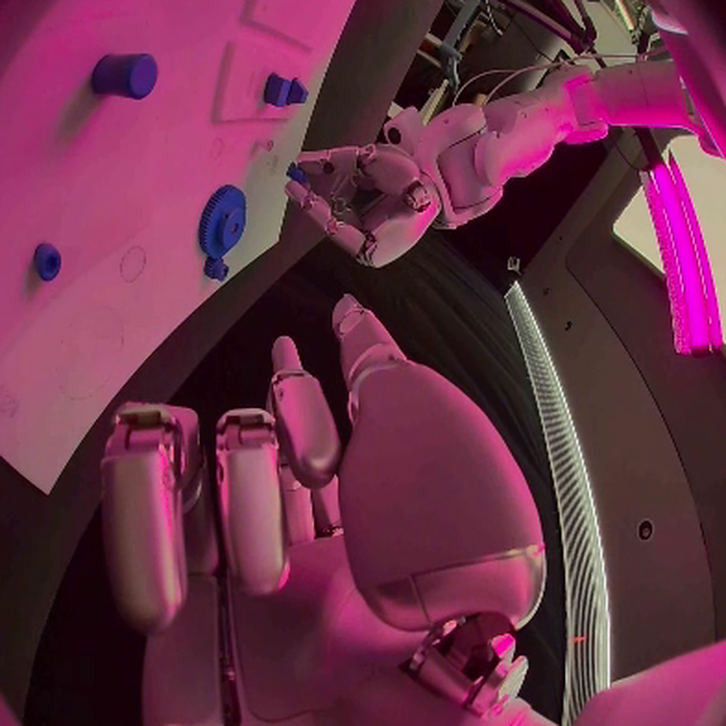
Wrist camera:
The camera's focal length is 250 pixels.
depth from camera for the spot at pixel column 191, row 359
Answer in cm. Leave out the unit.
28.0
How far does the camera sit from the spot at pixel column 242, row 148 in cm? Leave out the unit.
19.0
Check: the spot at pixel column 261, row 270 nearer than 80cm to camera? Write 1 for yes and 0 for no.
1
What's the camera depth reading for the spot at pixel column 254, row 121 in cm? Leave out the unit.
18.0
